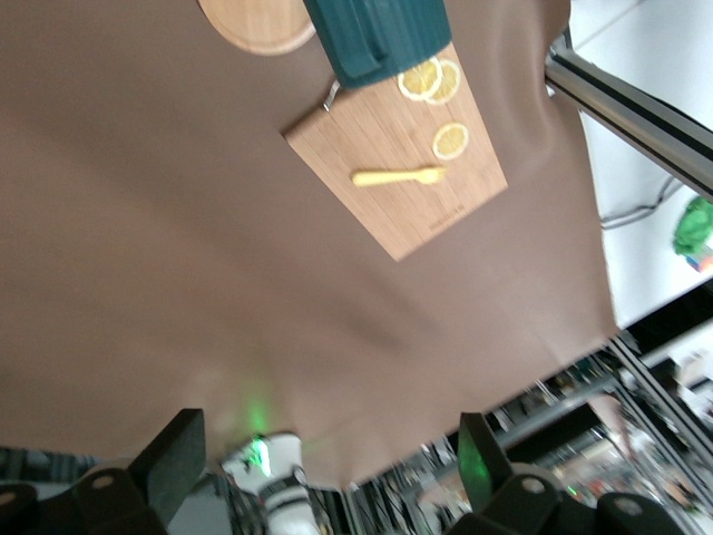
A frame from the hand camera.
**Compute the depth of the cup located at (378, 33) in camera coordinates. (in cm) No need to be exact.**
23

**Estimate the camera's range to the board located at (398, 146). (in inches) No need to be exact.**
24

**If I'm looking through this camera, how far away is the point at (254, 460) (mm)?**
1132

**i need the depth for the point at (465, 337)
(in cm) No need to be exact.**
114

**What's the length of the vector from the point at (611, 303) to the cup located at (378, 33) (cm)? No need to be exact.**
133

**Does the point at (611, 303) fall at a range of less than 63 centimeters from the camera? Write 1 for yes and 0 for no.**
0

